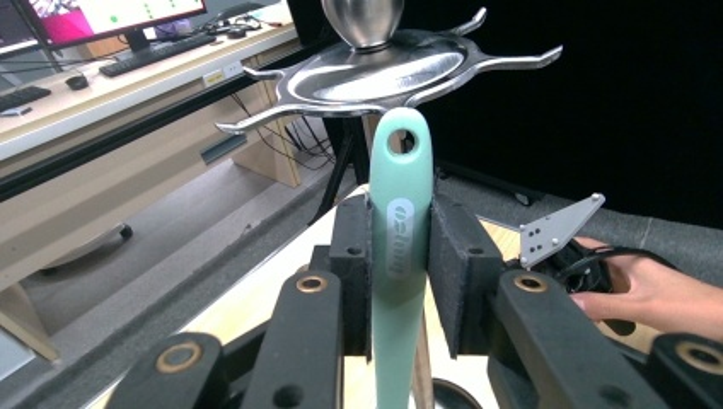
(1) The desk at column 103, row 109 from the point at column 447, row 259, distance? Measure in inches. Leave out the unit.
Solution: 53.8
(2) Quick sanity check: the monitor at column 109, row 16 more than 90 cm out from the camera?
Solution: yes
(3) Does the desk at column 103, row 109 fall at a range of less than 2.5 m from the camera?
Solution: yes
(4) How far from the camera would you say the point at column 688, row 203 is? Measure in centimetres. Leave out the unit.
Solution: 117.1
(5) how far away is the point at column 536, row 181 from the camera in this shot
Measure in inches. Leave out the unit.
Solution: 57.5
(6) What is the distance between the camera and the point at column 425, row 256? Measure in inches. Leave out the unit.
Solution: 4.6
